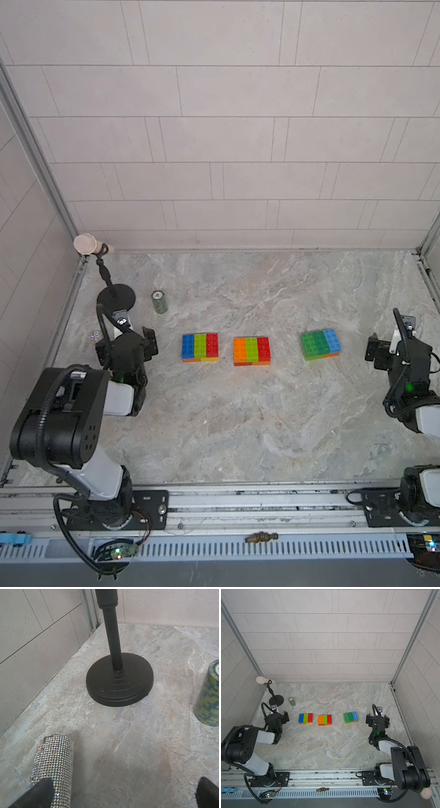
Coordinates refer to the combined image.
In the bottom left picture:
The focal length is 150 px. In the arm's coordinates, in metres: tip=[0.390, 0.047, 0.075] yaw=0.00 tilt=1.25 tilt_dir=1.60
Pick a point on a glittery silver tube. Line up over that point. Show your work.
Glittery silver tube: pixel (53, 770)
Going straight down, the gripper lands at: (131, 806)
Offset right in the picture ≈ -0.071 m
Offset up in the picture ≈ 0.022 m
Picture right, in the arm's axes = (cos(yaw), sin(yaw)) = (cos(0.00), sin(0.00)) = (1.000, 0.000)
Picture up, in the arm's axes = (-sin(yaw), cos(yaw)) = (0.000, 1.000)
Move = offset right · picture right + offset up · picture up = -0.071 · (1.000, 0.000) + 0.022 · (0.000, 1.000) = (-0.071, 0.022) m
New position = tip + move = (0.390, 0.047) + (-0.071, 0.022) = (0.319, 0.069) m
Distance to move = √((-0.071)² + 0.022²) = 0.074 m
Lined up before moving (within 0.02 m)? 0.074 ≥ 0.02, so no
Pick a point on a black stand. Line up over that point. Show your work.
Black stand: pixel (119, 679)
Going straight down, the gripper lands at: (131, 806)
Offset right in the picture ≈ -0.015 m
Offset up in the picture ≈ 0.154 m
Picture right, in the arm's axes = (cos(yaw), sin(yaw)) = (cos(0.00), sin(0.00)) = (1.000, 0.000)
Picture up, in the arm's axes = (-sin(yaw), cos(yaw)) = (0.000, 1.000)
Move = offset right · picture right + offset up · picture up = -0.015 · (1.000, 0.000) + 0.154 · (0.000, 1.000) = (-0.015, 0.154) m
New position = tip + move = (0.390, 0.047) + (-0.015, 0.154) = (0.375, 0.201) m
Distance to move = √((-0.015)² + 0.154²) = 0.155 m
Lined up before moving (within 0.02 m)? 0.155 ≥ 0.02, so no
